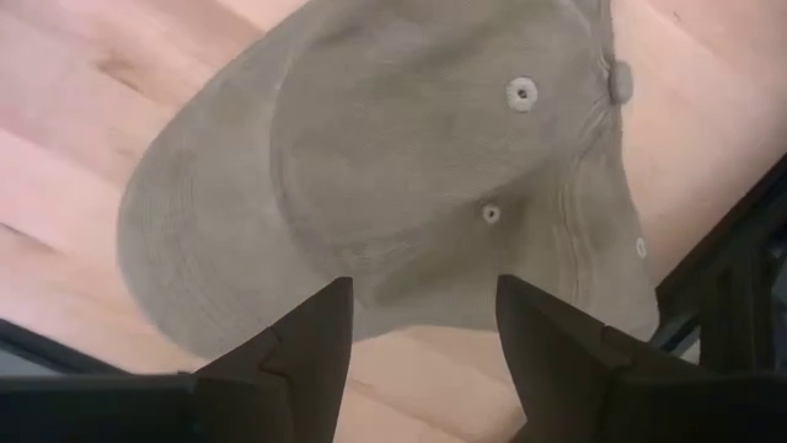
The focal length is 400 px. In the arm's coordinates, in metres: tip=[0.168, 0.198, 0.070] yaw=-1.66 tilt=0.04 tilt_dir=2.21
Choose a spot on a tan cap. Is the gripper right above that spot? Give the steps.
Tan cap: at (394, 172)
Going straight down, the gripper lands at: (422, 243)
Offset right in the picture: about -0.010 m
Offset up in the picture: about 0.024 m
Picture right, in the arm's axes = (cos(yaw), sin(yaw)) = (cos(-1.66), sin(-1.66)) = (-0.089, -0.996)
Picture up, in the arm's axes = (-sin(yaw), cos(yaw)) = (0.996, -0.089)
Move = offset right * picture right + offset up * picture up = -0.010 * (-0.089, -0.996) + 0.024 * (0.996, -0.089) = (0.025, 0.008) m
Goal = tip + move = (0.168, 0.198) + (0.025, 0.008) = (0.193, 0.206) m
Distance to move = sqrt(0.025^2 + 0.008^2) = 0.026 m
Lined up (within 0.02 m)? 0.026 >= 0.02, so no
